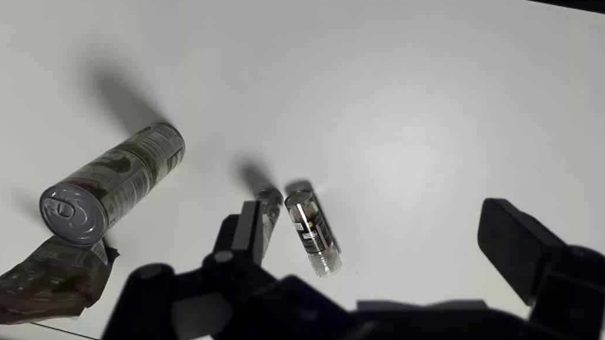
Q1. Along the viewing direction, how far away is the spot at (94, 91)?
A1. 58.1 centimetres

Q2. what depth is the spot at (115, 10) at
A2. 52.8 centimetres

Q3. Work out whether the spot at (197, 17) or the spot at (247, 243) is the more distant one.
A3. The spot at (197, 17)

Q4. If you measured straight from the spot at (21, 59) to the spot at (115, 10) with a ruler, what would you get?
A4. 17.6 centimetres

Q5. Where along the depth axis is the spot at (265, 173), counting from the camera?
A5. 59.7 centimetres

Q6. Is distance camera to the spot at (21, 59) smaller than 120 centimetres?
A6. Yes

